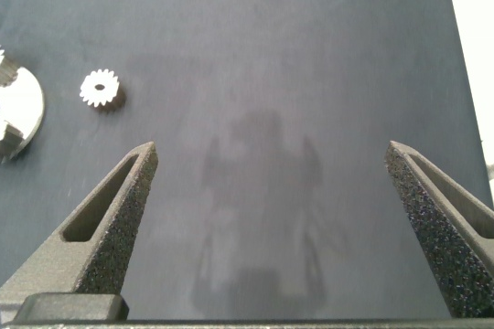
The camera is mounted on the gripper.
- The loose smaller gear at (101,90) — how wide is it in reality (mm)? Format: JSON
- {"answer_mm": 42}
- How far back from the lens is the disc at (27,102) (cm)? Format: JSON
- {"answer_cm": 35.0}
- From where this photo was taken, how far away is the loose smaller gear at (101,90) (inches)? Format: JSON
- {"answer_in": 13.4}
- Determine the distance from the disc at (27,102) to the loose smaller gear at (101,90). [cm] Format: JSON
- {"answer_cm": 9.4}
